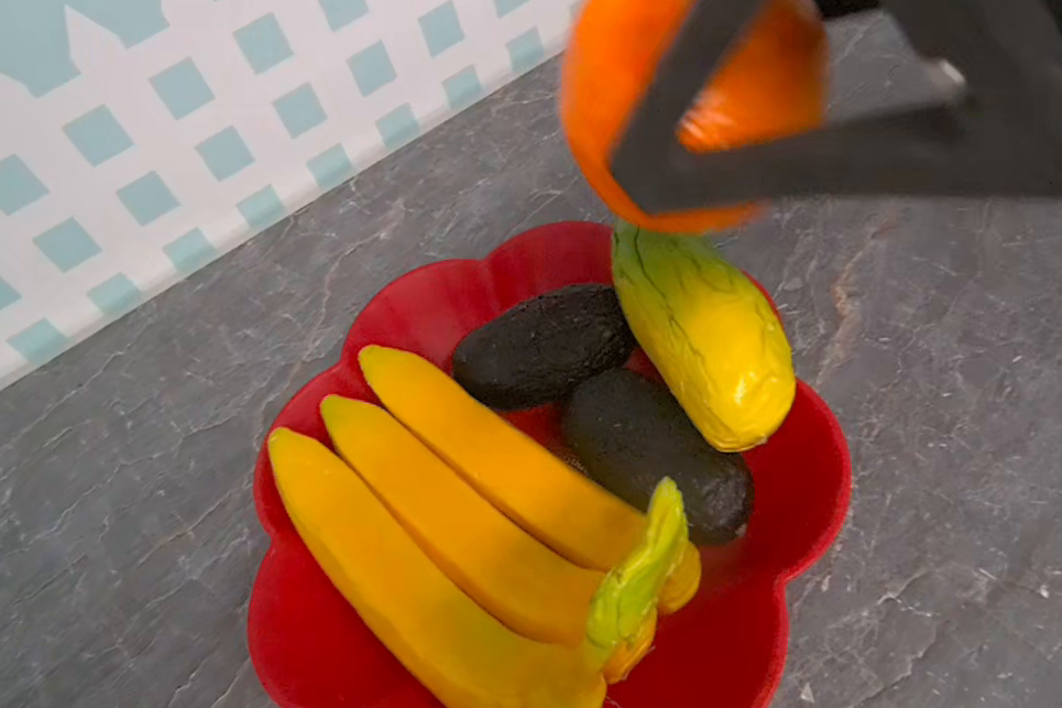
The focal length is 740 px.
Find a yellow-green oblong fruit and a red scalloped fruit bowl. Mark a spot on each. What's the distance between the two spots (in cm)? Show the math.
Yellow-green oblong fruit: at (705, 325), depth ≈ 28.4 cm
Red scalloped fruit bowl: at (691, 700), depth ≈ 25.1 cm
Difference in the image plane ≈ 12.1 cm
Depth difference = 28.4 − 25.1 = 3.3 cm
Straight-line distance = √(difference in the image plane² + depth difference²) = √(12.1² + 3.3²) = 12.5 cm
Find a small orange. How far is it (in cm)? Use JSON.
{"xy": [764, 95], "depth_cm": 14.5}
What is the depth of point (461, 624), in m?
0.283
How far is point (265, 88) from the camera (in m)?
0.514
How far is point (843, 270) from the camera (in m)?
0.391
